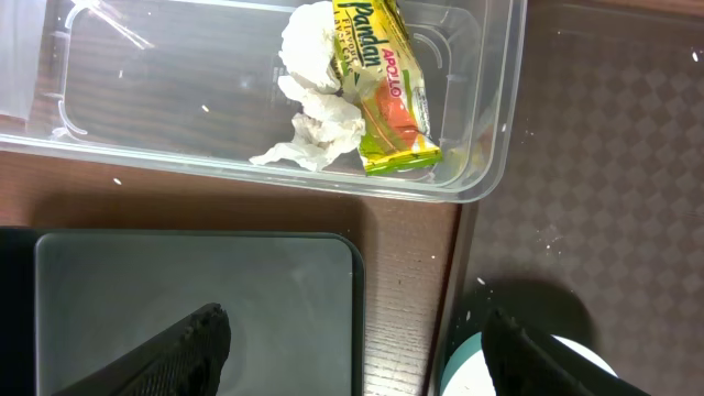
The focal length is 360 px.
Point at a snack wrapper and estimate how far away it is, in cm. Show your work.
Pixel: (377, 69)
Edges: (343, 94), (420, 71)
Size in pixels = √((420 - 343)² + (94 - 71)²) = 80 px
True size ≈ 5.3 cm
Depth = focal length × true size / size in pixels = 360 × 5.3 / 80 = 23.9 cm
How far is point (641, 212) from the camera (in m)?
0.255
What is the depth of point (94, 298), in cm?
27.6
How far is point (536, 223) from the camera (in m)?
0.259
